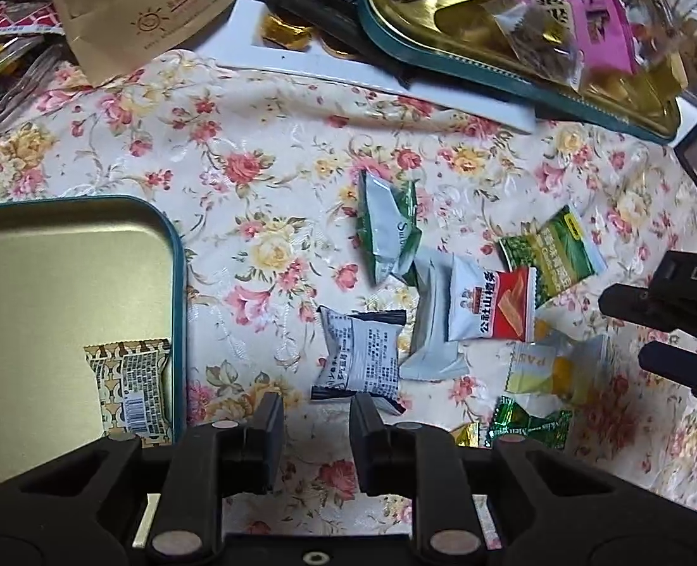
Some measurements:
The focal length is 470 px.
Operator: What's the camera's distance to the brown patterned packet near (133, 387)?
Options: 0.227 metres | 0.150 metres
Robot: 0.227 metres
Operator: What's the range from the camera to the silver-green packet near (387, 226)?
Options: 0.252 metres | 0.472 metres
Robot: 0.252 metres
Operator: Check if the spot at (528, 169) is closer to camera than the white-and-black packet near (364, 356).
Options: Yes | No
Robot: No
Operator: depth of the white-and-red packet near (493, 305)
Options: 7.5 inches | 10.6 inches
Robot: 10.6 inches
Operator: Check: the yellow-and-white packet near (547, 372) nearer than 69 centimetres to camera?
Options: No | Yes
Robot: Yes
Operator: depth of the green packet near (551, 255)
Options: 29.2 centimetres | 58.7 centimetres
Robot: 29.2 centimetres
